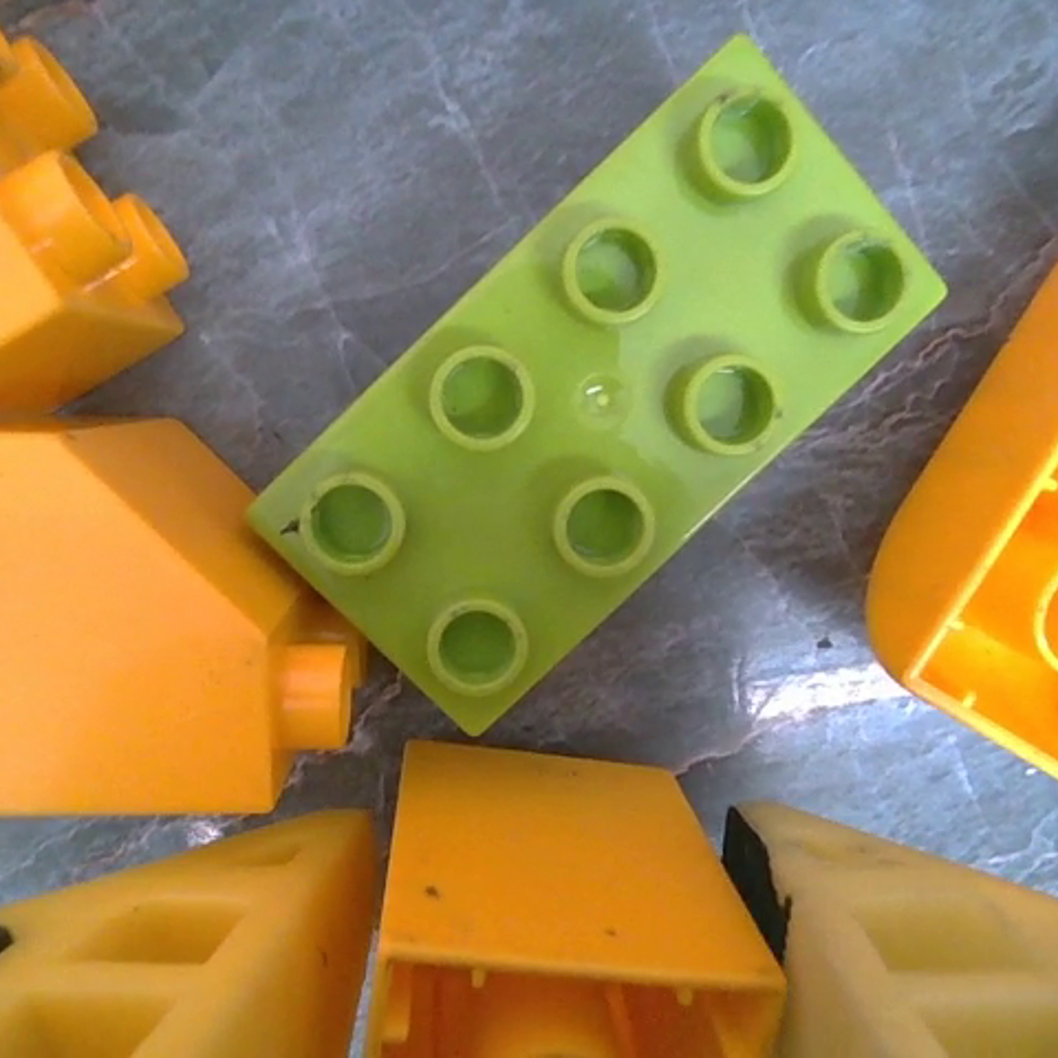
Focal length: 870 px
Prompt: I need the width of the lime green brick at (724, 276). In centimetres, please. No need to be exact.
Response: 3 cm

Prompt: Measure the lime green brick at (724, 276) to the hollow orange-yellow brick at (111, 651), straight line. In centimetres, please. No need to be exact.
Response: 6 cm

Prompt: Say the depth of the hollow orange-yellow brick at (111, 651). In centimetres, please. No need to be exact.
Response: 7 cm

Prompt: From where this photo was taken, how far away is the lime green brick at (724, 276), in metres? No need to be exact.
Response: 0.08 m

